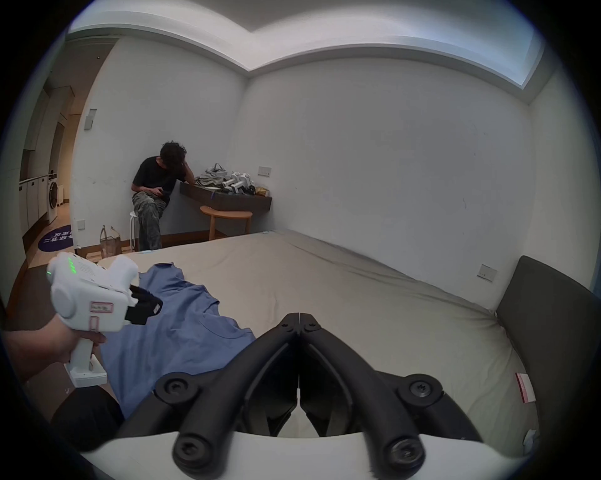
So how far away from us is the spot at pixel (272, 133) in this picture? ~164.1 cm
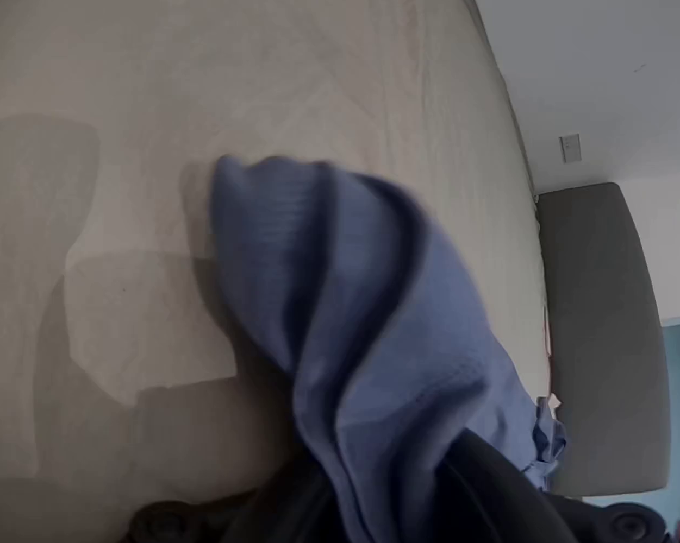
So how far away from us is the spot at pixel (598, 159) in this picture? ~110.4 cm
